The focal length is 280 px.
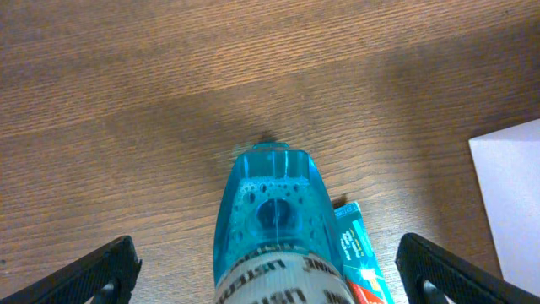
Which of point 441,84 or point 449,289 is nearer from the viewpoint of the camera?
point 449,289

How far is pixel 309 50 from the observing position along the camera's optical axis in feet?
0.671

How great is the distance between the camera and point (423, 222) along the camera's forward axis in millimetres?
212

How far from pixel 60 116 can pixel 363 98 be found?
23.2cm

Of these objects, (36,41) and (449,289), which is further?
(36,41)

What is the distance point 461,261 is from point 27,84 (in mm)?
284

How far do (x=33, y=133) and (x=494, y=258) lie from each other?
0.373 m

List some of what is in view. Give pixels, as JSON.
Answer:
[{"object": "mouthwash bottle", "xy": [270, 212]}]

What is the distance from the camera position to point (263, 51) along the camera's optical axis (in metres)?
0.206

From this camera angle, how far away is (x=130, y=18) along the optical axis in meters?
0.205

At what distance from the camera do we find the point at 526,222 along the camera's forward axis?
0.178m

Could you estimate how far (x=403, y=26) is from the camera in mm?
203

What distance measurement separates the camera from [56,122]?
0.209 m

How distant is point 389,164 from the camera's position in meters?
0.209

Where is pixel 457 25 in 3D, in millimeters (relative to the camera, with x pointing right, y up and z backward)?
(140, 95, -203)

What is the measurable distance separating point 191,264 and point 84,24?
0.201 meters

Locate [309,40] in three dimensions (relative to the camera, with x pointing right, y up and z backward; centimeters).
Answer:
(2.9, 8.4, -20.4)
